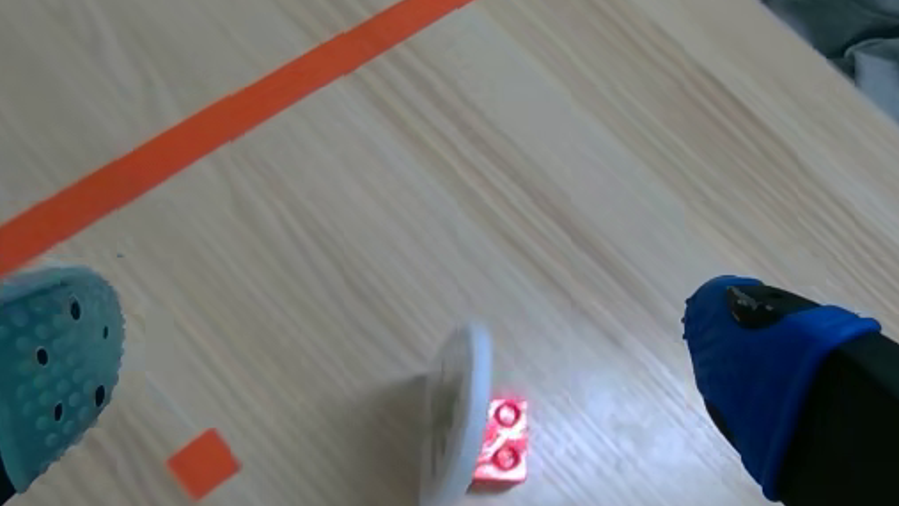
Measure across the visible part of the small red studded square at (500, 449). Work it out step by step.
True size ≈ 3.2 cm
Endpoints: (500, 398), (500, 483)
Size in pixels = 483 - 398 = 85 px
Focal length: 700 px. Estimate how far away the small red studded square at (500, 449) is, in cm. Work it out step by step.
Distance from the camera = focal length · true size / size in pixels = 700 · 3.2 / 85 = 26.4 cm
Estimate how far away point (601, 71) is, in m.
0.37
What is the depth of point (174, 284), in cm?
27.9
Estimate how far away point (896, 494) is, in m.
0.07
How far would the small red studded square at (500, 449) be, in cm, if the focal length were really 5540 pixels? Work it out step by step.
Distance from the camera = focal length · true size / size in pixels = 5540 · 3.2 / 85 = 208.6 cm
